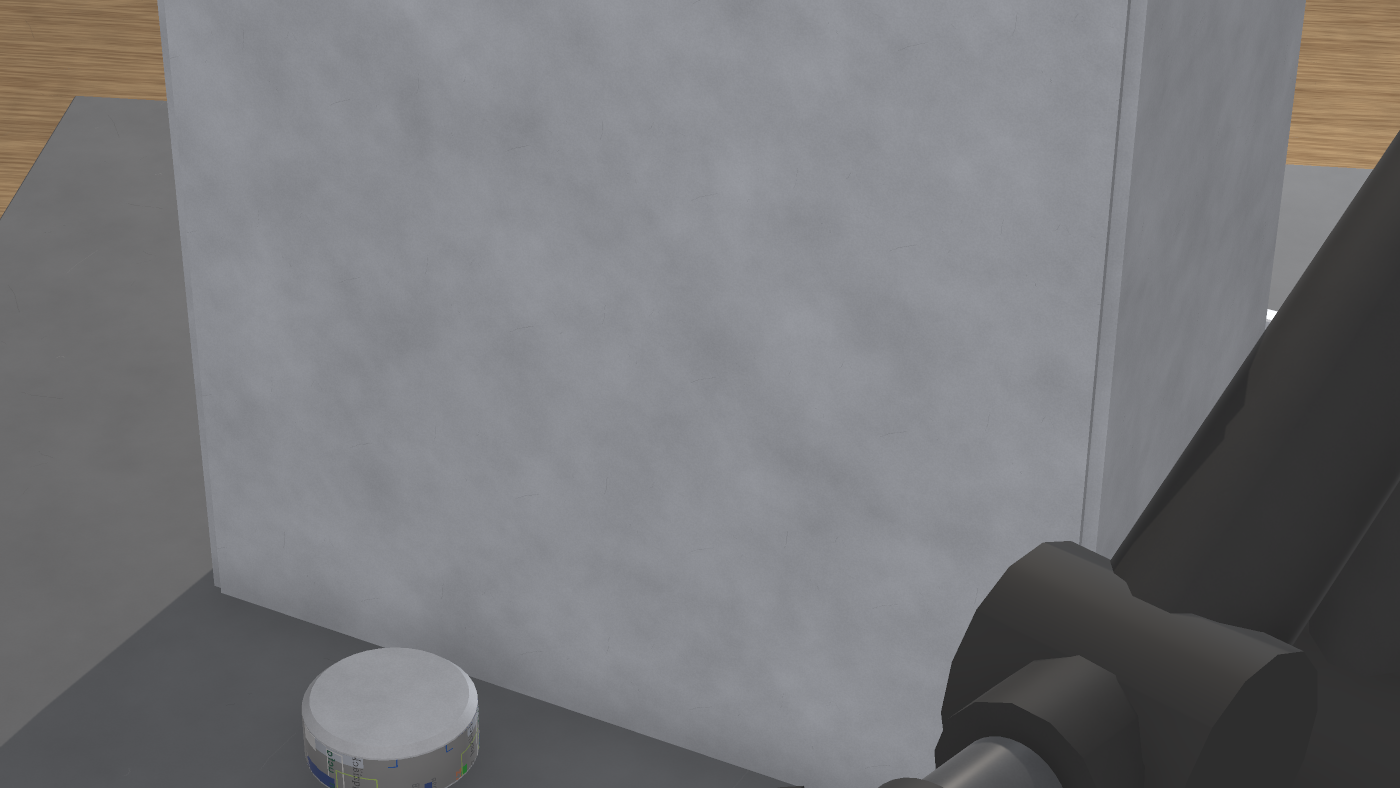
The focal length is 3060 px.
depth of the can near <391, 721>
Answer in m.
~1.46 meters
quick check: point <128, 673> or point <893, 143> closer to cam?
point <893, 143>
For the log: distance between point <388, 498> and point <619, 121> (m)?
~0.28 meters
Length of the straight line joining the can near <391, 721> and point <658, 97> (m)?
~0.34 meters
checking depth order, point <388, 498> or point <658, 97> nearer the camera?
point <658, 97>
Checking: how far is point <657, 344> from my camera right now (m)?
~1.39 meters
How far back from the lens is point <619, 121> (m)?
~1.33 meters
